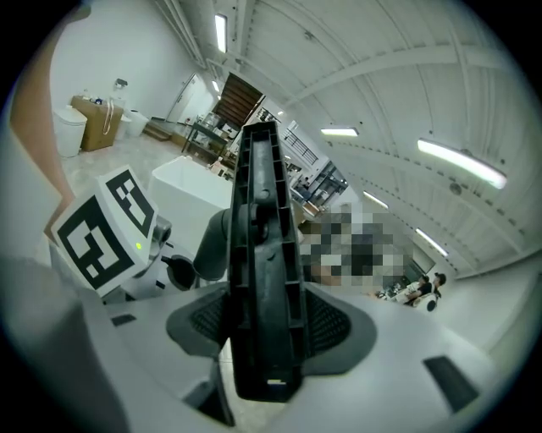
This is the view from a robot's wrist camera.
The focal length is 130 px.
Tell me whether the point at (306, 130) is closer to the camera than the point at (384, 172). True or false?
false
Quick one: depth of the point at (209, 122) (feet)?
11.6 feet
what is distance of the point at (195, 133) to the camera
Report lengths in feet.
9.6 feet
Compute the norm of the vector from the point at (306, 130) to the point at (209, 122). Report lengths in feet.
11.3 feet
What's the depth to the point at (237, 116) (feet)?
12.8 feet
